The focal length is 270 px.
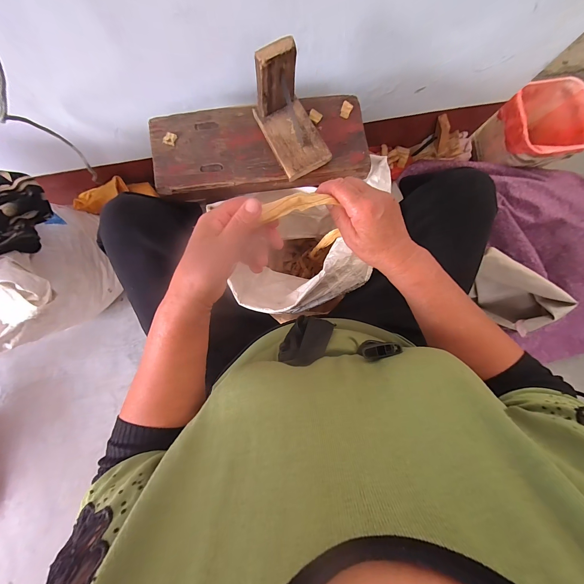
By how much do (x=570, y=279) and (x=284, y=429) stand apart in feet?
2.97

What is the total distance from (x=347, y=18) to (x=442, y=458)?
629mm

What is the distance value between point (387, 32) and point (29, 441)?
1.34 meters

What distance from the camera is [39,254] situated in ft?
1.69

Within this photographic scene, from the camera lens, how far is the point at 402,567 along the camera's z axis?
12.3 cm

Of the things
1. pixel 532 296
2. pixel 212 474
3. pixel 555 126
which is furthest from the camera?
pixel 555 126

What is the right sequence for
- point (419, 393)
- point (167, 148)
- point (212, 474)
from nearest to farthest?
1. point (212, 474)
2. point (419, 393)
3. point (167, 148)

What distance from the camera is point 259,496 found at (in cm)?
15.8

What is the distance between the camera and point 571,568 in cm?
11.6

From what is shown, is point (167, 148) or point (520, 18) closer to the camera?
point (167, 148)

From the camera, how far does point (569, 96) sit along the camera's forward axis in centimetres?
76.4

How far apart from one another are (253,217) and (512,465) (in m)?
0.26

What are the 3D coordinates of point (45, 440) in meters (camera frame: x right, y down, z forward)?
(-0.743, 0.449, 0.806)

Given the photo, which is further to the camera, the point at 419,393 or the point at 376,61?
the point at 376,61

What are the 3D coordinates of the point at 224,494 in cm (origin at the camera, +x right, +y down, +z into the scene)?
(-4.2, 12.5, 16.5)

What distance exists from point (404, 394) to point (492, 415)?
0.06 m

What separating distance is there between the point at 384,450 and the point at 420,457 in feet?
0.07

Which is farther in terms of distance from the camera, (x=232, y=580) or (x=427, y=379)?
(x=427, y=379)

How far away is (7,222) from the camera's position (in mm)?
434

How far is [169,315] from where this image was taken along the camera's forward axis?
0.25 m

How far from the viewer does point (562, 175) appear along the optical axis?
0.72m

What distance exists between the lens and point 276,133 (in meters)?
0.43

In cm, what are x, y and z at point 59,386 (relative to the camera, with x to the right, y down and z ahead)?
(-70.7, 28.9, 81.4)
